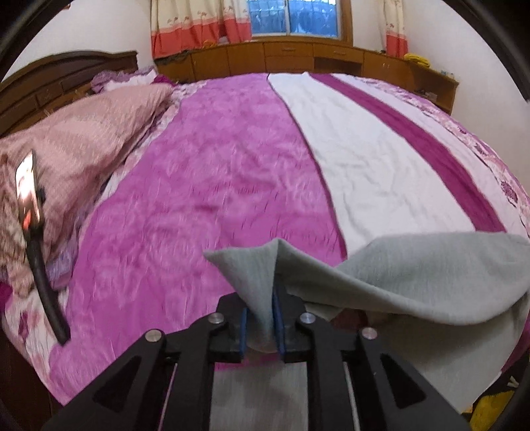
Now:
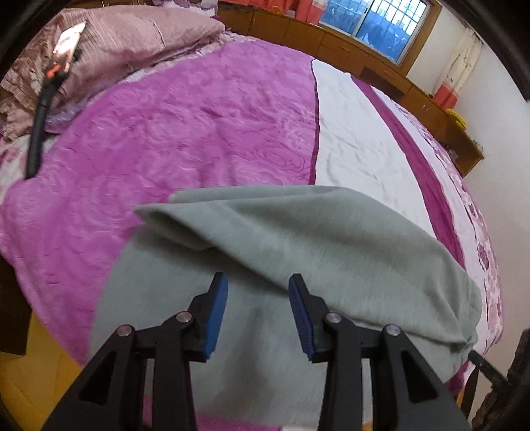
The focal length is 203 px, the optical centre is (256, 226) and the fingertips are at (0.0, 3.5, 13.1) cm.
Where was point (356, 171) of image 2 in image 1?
[375, 199]
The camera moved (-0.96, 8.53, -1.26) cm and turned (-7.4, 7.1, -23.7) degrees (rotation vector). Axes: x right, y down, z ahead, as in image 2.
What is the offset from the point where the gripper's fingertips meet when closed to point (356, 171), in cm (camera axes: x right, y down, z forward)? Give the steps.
In image 1: (375, 199)
Lens distortion: too large to triangulate
Depth by eye ≈ 29.6 cm
Right of the camera ≈ 16.5 cm
Down from the camera ≈ -9.1 cm
From the fingertips = (right, down, depth) − fingertips = (16.5, -9.1, 29.6) − (0.0, 3.5, 13.1) = (16.5, -12.6, 16.5) cm
Between the fingers? no
